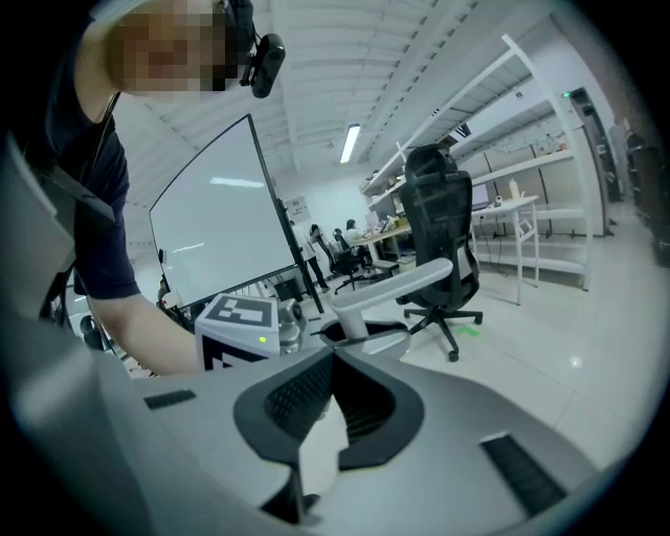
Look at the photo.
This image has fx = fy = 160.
| the spot at pixel column 379, row 187 distance to camera | 355 cm |
| the spot at pixel column 423, row 201–the spot at pixel column 238, row 146 distance | 97 cm |
| farther one between the spot at pixel column 238, row 146 and the spot at pixel column 211, row 265 | The spot at pixel column 211, row 265 |
| estimated depth of the spot at pixel column 237, row 177 | 69 cm |
| the spot at pixel column 358, row 190 ↔ the spot at pixel column 379, row 187 distance | 54 cm |
| the spot at pixel column 423, row 201 depth | 61 cm |
| depth reading for the spot at pixel column 358, row 190 | 379 cm |
| the spot at pixel column 358, row 281 depth value | 287 cm |
